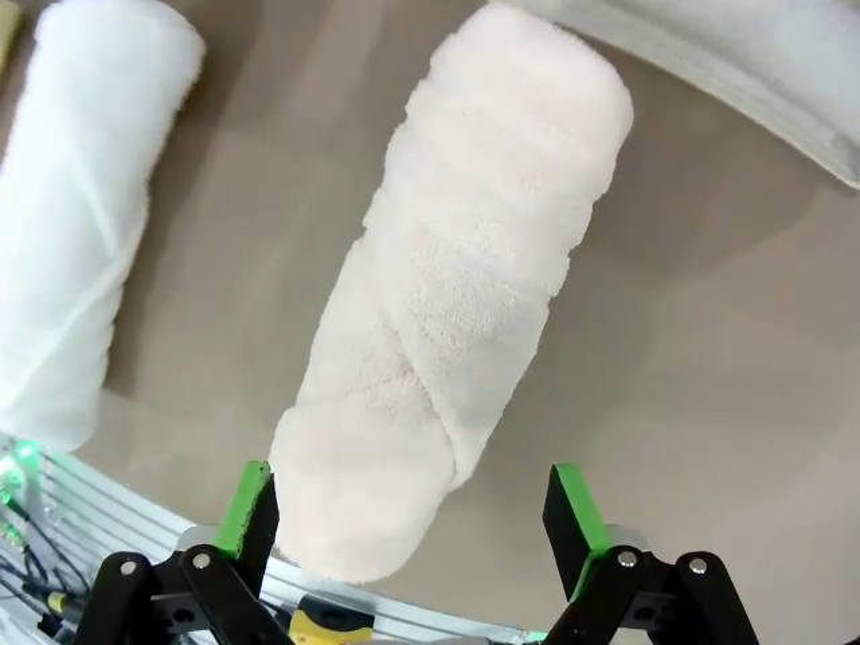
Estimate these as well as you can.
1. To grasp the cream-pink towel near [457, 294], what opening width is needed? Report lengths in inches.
Probably around 2.8 in.
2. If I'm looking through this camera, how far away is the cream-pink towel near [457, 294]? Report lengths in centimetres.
Its depth is about 14.1 cm.
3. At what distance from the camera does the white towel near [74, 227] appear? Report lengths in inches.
Around 6.2 in.
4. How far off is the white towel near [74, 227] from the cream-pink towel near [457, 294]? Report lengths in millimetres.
approx 156 mm
